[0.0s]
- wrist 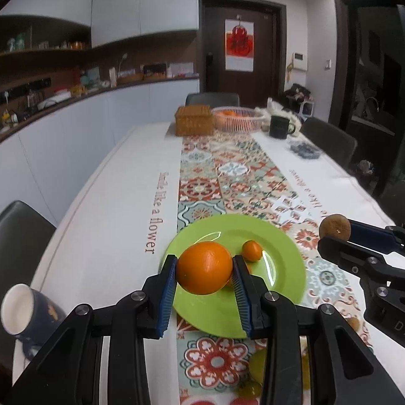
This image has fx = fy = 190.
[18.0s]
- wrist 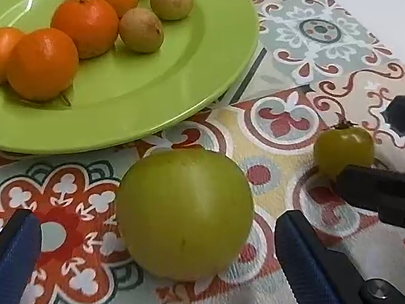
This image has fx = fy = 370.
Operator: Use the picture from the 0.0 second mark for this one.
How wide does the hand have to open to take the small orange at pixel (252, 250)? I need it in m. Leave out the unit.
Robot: 0.032
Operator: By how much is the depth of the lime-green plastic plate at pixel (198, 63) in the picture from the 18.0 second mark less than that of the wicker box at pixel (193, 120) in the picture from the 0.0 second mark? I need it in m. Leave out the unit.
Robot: 0.510
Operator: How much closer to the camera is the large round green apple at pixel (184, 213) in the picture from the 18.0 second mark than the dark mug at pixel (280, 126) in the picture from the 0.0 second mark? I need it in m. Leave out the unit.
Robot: 0.606
